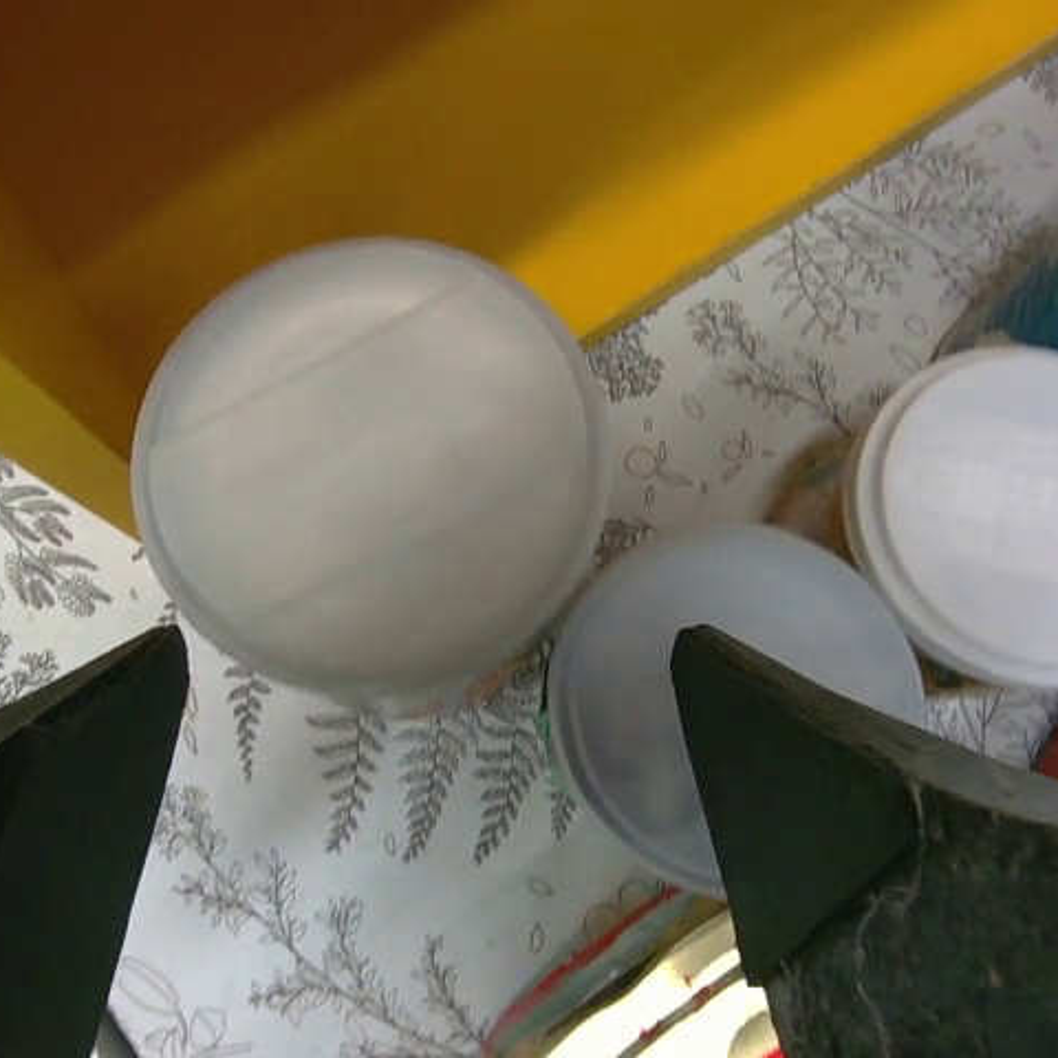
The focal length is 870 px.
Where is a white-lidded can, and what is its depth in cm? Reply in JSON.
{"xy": [988, 479], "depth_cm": 16.0}
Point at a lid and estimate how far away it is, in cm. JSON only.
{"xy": [371, 483], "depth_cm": 11.5}
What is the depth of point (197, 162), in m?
0.257
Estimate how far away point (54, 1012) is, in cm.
9.8
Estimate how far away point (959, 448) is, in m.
0.161
